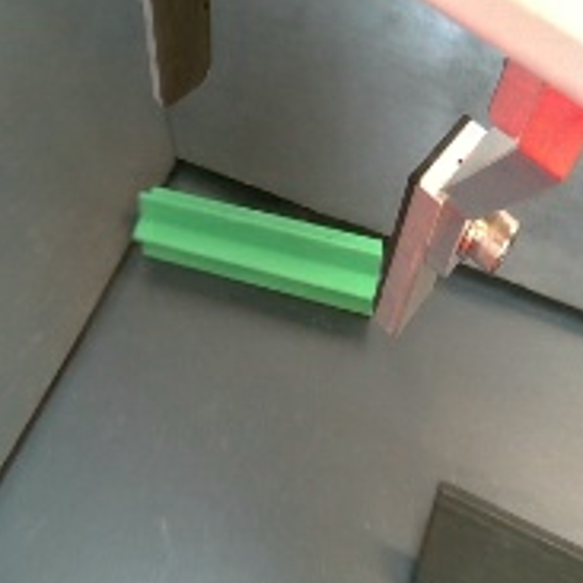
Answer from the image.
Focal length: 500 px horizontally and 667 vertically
Query: What's the camera's distance to the surface at (422, 466) in cm? Number only.
Result: 26.6
Query: So how far is the surface at (425, 65) from the surface at (291, 575) in cm? Number only.
Result: 23.0
Query: Tell me the distance between the surface at (539, 221) and the surface at (93, 501). Give it in cm. Number only.
Result: 27.5
Query: What's the depth of the surface at (539, 221) in this frame in cm? Number only.
Result: 30.2
